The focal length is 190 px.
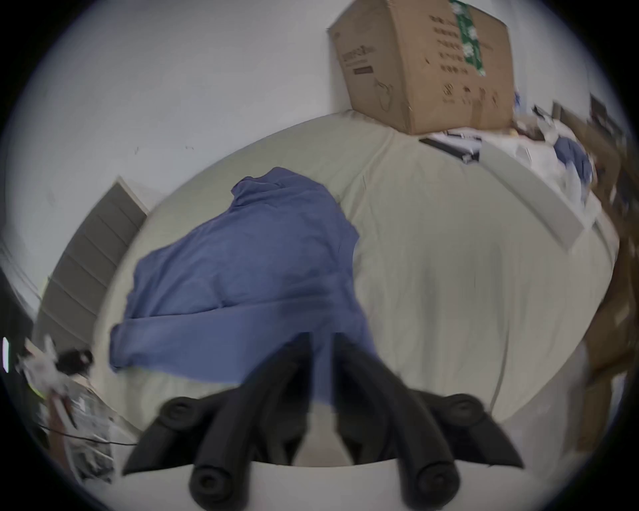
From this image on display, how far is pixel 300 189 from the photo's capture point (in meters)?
0.35

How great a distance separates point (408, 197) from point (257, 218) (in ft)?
0.88

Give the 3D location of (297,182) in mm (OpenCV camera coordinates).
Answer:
(-46, -156, 379)

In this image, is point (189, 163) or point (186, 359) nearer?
point (186, 359)

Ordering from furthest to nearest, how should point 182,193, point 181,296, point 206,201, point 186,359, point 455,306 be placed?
point 182,193
point 206,201
point 181,296
point 186,359
point 455,306

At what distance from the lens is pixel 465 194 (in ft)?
0.80

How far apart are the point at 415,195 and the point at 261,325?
292 millimetres

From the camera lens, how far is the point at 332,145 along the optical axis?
489 millimetres

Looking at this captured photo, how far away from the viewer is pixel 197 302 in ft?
0.89

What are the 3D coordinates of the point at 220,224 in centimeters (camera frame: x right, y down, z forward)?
(-21.9, -7.0, 38.2)

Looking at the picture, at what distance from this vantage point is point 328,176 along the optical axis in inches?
14.93

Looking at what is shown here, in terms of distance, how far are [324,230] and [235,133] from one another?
94.7 cm

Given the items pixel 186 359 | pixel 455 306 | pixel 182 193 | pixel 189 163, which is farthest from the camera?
pixel 189 163

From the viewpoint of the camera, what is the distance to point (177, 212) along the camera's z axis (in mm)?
609

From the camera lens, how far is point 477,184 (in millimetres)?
251

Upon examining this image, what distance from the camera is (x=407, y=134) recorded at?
441 mm

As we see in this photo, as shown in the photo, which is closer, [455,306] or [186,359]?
[455,306]

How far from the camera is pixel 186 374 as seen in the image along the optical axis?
191 mm

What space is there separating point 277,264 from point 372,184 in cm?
22.0

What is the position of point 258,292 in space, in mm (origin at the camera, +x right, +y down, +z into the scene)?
(-83, 50, 247)

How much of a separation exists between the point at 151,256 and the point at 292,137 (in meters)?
0.68

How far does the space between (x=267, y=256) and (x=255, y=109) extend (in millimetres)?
921

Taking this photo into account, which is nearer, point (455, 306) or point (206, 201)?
point (455, 306)
